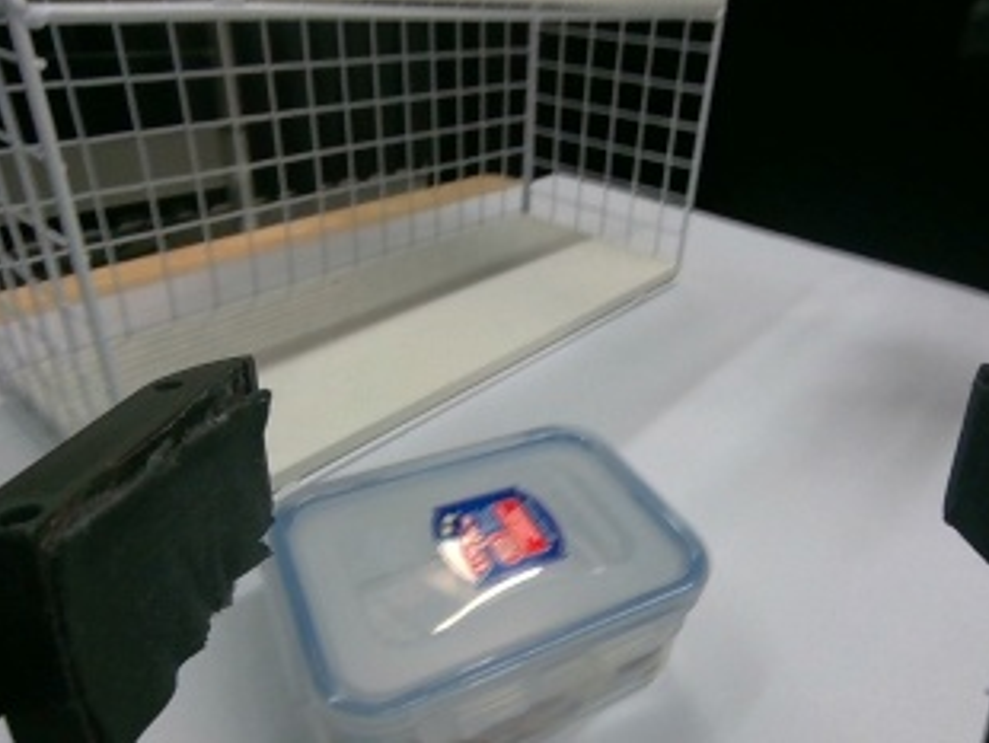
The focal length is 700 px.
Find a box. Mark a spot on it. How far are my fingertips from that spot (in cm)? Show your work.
Where the fingertips would meet: pixel (601, 406), depth: about 11.4 cm
Box: pixel (489, 569), depth: about 20.1 cm
Ahead = object depth - fingertip depth = 20.1 - 11.4 = 8.7 cm
Right of the fingertips: about -2.5 cm
Down from the fingertips: about 5.3 cm
Total distance = sqrt(ahead^2 + right^2 + down^2) = sqrt(8.7^2 + (-2.5)^2 + 5.3^2) = 10.5 cm
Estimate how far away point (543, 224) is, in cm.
58.4
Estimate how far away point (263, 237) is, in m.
0.507
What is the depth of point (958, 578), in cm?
28.2
